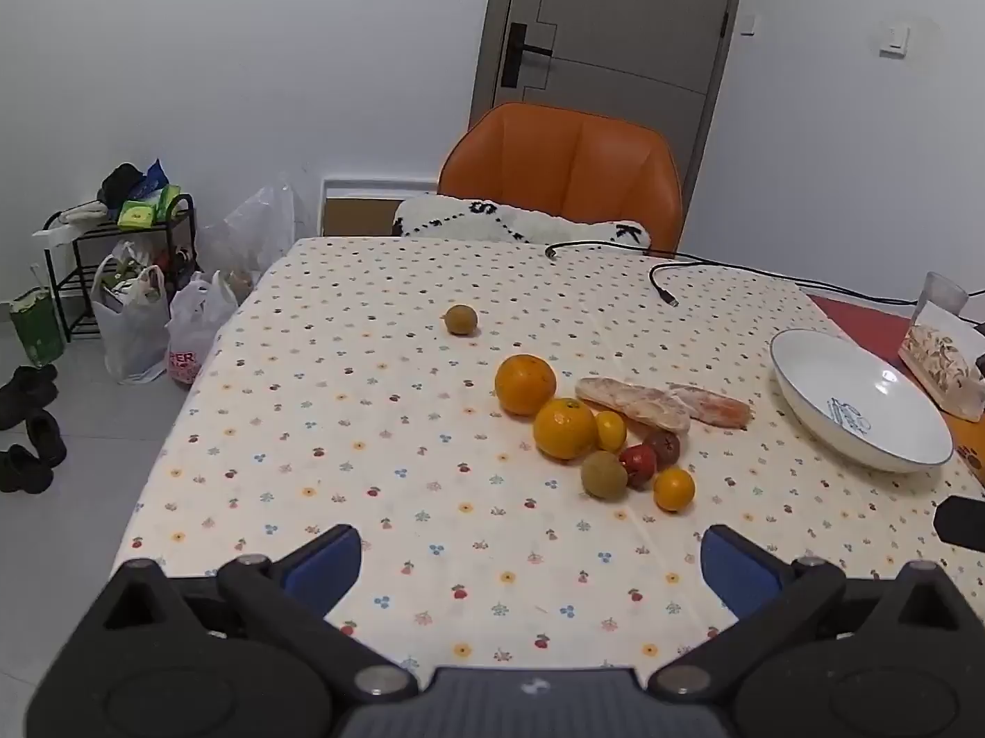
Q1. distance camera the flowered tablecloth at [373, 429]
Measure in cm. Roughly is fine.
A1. About 32 cm.

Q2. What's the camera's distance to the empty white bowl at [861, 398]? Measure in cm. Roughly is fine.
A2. About 45 cm.

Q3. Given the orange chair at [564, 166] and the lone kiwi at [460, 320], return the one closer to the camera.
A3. The lone kiwi.

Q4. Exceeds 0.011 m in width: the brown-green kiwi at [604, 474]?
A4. Yep.

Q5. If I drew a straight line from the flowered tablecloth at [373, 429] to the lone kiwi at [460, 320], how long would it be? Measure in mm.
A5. About 139 mm.

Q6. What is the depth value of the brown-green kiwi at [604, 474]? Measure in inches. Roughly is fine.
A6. About 12 in.

